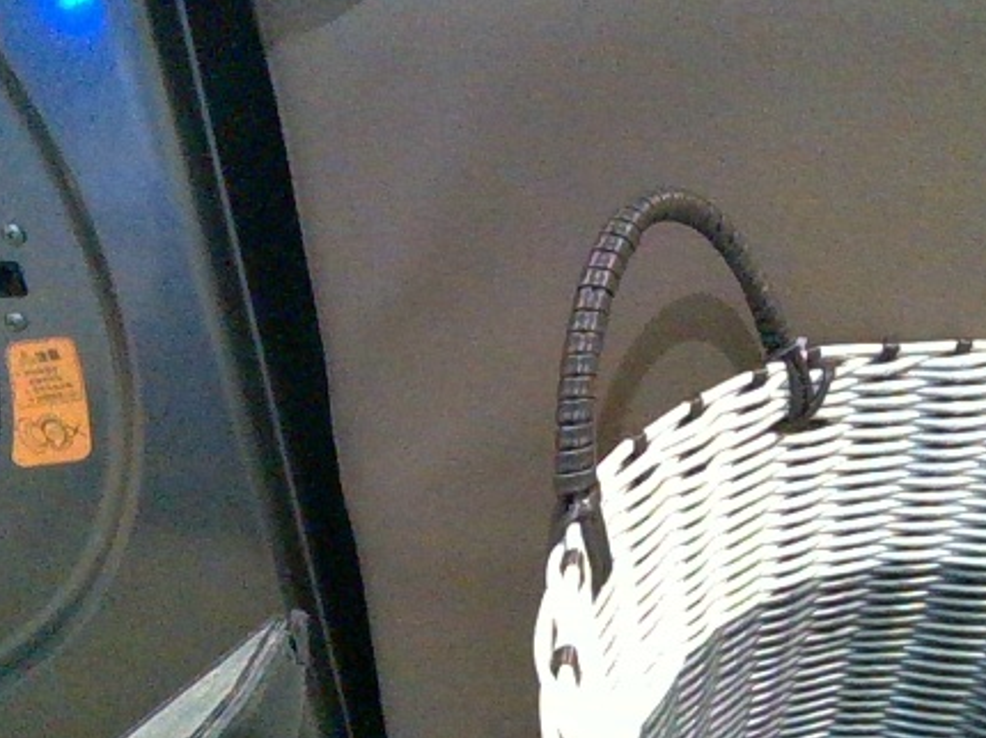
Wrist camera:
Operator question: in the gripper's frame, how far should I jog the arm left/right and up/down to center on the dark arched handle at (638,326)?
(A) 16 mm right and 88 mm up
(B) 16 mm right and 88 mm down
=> B
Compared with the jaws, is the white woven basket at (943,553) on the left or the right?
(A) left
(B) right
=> B
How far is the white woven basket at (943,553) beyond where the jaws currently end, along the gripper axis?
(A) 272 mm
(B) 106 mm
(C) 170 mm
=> A
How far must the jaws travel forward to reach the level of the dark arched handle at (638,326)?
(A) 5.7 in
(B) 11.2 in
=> B
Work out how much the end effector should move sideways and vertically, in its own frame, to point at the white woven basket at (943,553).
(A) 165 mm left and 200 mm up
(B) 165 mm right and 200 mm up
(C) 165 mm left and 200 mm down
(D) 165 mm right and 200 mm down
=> D
